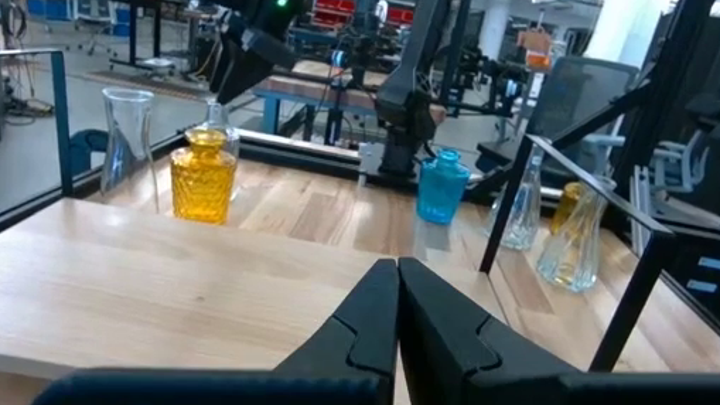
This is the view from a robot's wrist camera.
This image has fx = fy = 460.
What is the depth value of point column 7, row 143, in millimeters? From where the picture was taken, point column 7, row 143 is about 3011 millimeters away.
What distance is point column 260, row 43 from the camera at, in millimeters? The z-distance from the camera to point column 260, row 43 is 477 millimeters.
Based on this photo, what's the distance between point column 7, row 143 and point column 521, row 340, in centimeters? The actual distance between point column 7, row 143 and point column 521, row 340 is close to 380.2 centimeters.
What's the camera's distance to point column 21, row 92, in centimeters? The estimated depth of point column 21, row 92 from the camera is 348.4 centimeters.
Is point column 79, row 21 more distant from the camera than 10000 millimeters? No.
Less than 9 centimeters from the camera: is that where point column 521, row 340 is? Yes.
